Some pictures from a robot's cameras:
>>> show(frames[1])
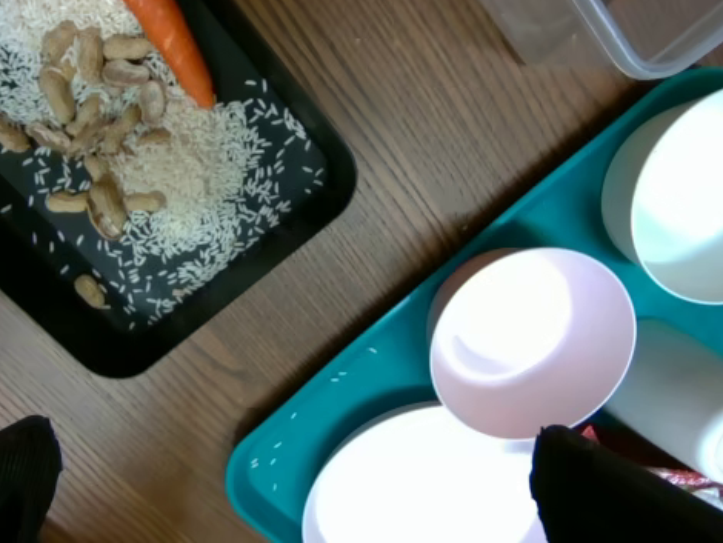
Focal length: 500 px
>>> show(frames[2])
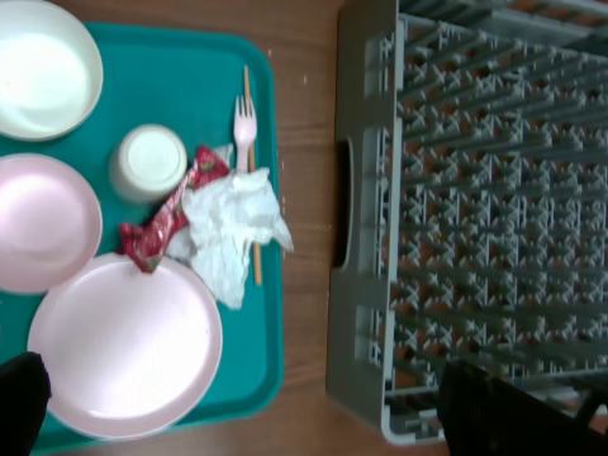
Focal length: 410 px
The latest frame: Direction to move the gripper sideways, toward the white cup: left.
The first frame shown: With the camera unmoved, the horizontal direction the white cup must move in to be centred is left.
